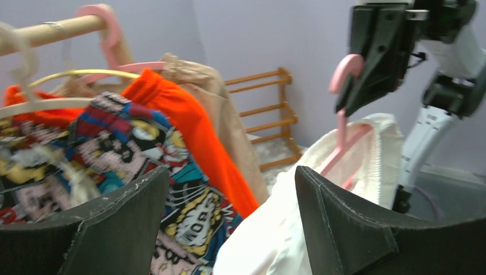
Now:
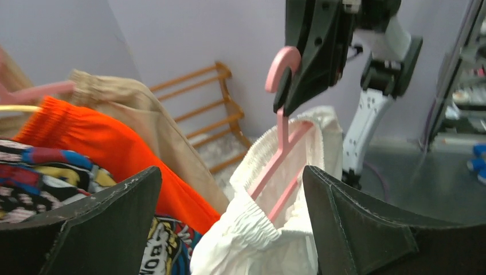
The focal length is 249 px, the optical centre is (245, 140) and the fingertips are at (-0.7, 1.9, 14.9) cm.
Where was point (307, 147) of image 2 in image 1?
[364, 150]
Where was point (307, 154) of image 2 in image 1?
[363, 157]
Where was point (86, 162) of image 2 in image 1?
[167, 123]
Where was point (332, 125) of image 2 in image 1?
[390, 130]
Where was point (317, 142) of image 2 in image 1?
[373, 146]
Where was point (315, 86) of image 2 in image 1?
[376, 90]
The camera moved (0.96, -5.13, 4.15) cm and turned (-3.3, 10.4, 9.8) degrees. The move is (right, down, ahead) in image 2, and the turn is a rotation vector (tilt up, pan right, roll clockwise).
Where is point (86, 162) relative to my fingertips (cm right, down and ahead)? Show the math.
Same point in image 1: (167, 123)
Lens distortion: small
Without the rotation = (167, 123) rotated by (3.3, -10.4, -9.8) degrees = (110, 125)
Parallax in y = 125 - 162 = -37 px
Pixels from centre = 125 - 140 = -15 px
Depth = (focal length × move down - pixels from centre × move ahead) / parallax = (249 × (-5.13) - (-15) × 4.15) / (-37) = (-1277.37 - (-62.25)) / (-37) = -1215.12 / (-37) = 32.8 cm
Right of the camera ≈ -21.2 cm
Down from the camera ≈ 3.0 cm
From the fingertips = (right, down, depth) - fingertips = (-21.2, 3.0, 32.8) - (-0.7, 1.9, 14.9) = (-20.5, 1.1, 17.9) cm
Between the fingers? no
